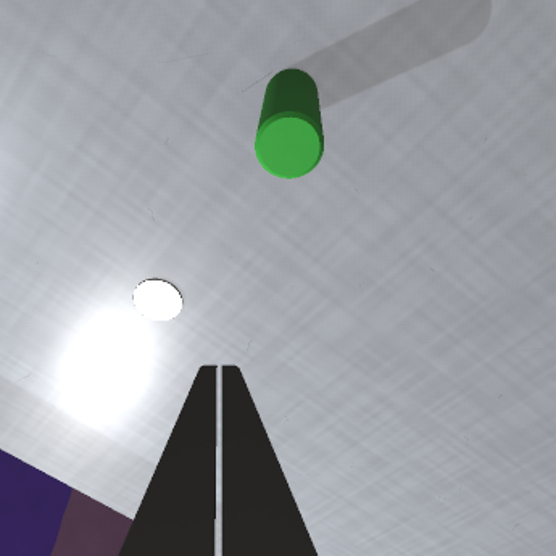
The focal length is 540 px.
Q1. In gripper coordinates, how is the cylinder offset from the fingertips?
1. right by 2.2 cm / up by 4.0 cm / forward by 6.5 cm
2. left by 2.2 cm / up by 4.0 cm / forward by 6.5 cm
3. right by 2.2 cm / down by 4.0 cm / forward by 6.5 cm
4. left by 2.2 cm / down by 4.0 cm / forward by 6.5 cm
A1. 1

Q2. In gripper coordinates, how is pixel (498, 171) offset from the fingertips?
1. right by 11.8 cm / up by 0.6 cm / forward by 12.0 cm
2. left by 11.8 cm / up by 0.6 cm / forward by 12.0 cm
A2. 1

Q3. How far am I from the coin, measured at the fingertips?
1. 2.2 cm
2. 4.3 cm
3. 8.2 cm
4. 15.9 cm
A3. 4

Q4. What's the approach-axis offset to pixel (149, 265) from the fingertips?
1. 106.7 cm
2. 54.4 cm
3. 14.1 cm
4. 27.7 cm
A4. 3

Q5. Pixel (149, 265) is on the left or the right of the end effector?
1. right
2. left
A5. 2

